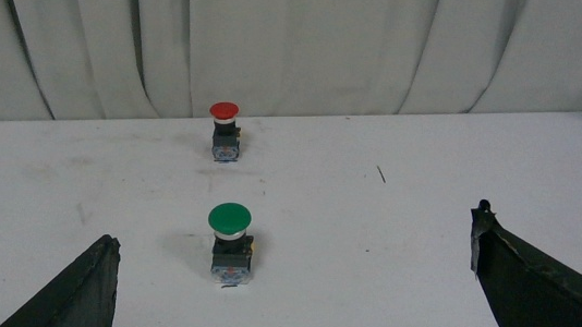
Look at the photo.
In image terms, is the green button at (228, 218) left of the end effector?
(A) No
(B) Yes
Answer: (B) Yes
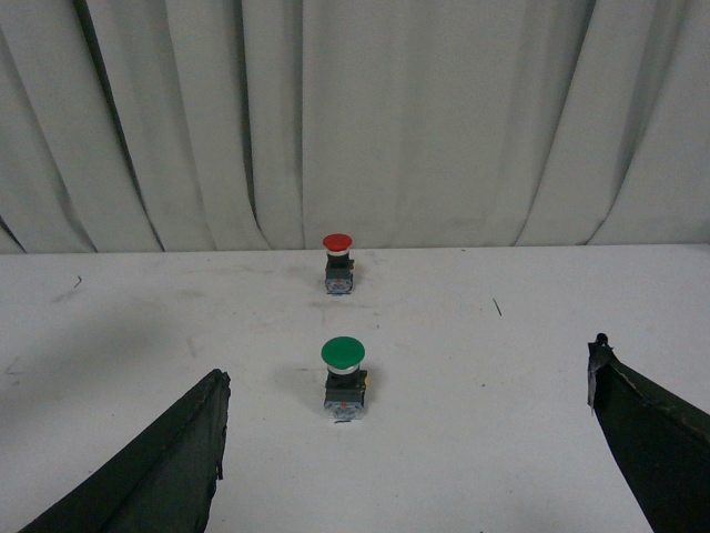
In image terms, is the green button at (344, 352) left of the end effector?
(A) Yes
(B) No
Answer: (A) Yes
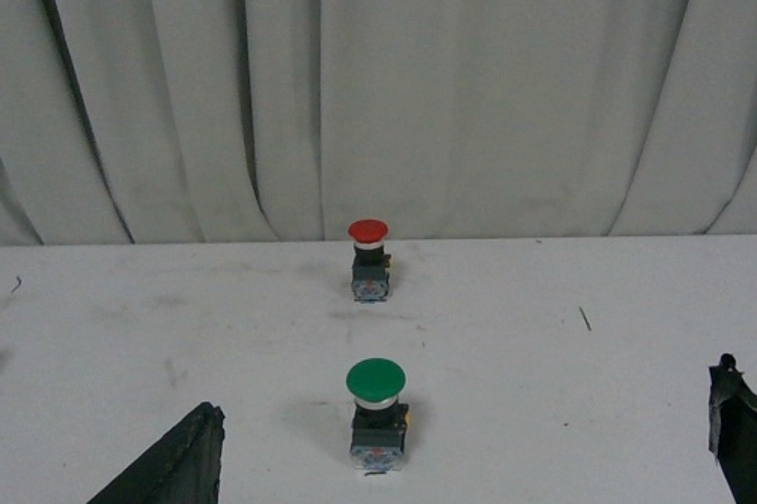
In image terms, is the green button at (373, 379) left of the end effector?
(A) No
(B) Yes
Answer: (B) Yes
